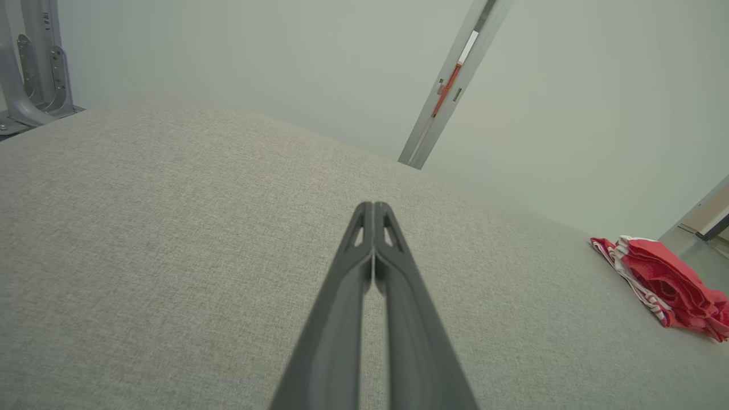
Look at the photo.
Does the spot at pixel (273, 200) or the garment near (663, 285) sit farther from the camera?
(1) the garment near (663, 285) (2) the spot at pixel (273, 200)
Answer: (1) the garment near (663, 285)
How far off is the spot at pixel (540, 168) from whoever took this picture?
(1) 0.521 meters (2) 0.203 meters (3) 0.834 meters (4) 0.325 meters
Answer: (3) 0.834 meters
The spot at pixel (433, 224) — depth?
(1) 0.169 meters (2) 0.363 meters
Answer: (2) 0.363 meters
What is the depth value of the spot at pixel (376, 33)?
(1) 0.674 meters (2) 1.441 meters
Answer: (1) 0.674 meters
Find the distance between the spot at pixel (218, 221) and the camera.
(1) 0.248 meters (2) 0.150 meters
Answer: (1) 0.248 meters
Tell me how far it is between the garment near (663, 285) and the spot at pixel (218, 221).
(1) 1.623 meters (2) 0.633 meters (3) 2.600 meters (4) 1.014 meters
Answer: (2) 0.633 meters
